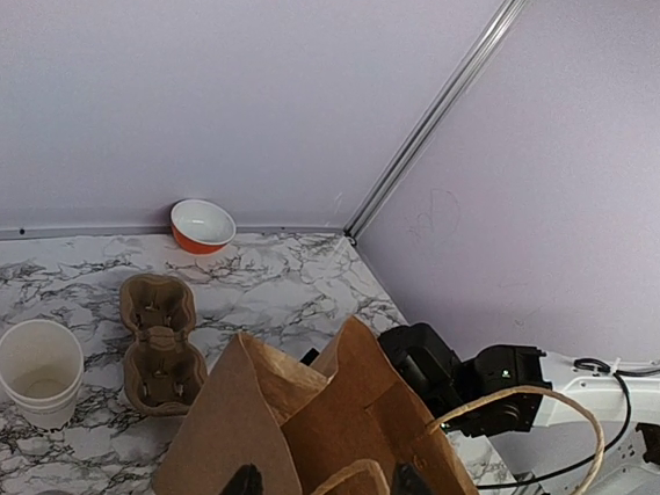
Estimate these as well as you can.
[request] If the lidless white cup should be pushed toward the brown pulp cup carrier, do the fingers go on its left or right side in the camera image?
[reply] left
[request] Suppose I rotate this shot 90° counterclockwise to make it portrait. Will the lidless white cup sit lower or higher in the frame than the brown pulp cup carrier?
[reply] lower
